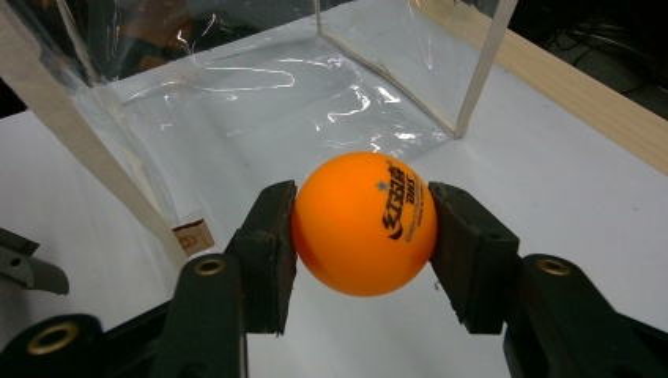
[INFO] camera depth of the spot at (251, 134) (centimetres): 29.8
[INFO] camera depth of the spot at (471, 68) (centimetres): 24.9
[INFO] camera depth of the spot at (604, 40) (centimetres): 144.1
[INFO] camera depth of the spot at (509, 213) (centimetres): 25.5
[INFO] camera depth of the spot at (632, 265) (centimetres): 23.2
